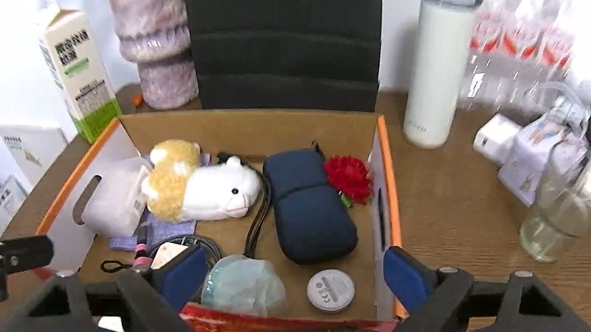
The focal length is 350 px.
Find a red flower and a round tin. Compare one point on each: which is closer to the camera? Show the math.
Red flower: pixel (350, 179), depth: about 34.2 cm
Round tin: pixel (330, 290), depth: about 28.4 cm
Compare the depths: 28.4 < 34.2
Closer to the camera: round tin
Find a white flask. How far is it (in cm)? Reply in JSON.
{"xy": [436, 59], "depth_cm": 34.8}
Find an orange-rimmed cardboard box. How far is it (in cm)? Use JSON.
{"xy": [389, 179], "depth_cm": 29.1}
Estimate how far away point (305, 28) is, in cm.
39.5
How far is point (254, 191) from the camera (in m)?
0.340
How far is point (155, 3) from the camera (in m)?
0.399
